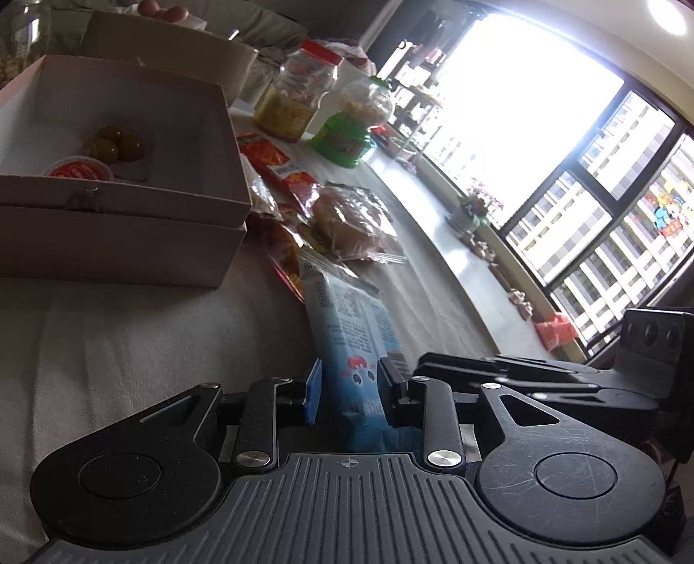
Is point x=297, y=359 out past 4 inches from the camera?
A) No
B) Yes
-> B
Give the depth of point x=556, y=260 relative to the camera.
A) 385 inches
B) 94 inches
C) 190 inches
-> B
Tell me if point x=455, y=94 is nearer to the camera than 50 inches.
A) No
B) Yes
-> A
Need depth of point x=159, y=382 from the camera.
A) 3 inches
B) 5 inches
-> B
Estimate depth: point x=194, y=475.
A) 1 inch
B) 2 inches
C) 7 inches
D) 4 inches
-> B
